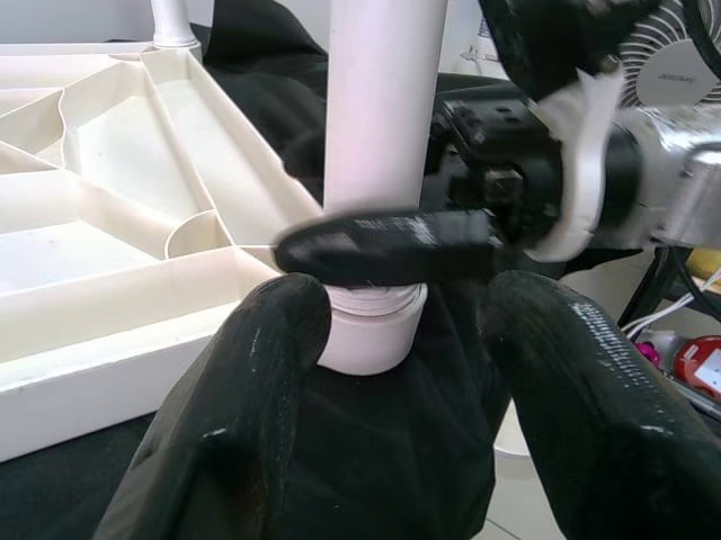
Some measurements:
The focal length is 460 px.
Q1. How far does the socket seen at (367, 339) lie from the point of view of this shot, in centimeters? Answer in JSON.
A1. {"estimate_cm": 19.5}

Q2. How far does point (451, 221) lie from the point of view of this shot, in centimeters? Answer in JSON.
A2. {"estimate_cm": 14.7}

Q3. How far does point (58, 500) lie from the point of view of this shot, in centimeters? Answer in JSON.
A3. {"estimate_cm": 14.9}

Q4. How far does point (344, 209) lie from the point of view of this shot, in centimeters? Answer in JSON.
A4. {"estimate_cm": 16.4}

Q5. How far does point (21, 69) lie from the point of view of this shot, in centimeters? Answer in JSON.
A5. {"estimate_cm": 34.9}

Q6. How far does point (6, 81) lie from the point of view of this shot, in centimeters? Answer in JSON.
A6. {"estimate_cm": 34.2}

